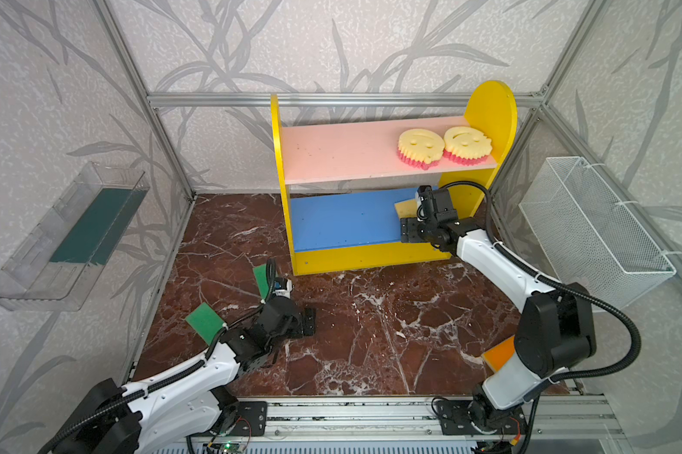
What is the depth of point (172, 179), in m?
1.17
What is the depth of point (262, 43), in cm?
86.4
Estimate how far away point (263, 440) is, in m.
0.73
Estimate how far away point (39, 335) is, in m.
0.63
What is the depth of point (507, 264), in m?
0.54
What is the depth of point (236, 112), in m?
1.02
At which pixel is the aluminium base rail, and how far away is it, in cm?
(403, 430), 74.0 cm
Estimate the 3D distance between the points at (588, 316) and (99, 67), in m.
1.14
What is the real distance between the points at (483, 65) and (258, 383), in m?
1.07
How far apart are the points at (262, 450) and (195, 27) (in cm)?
104.8
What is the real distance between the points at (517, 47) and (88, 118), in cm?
112.7
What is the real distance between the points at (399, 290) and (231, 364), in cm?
56.8
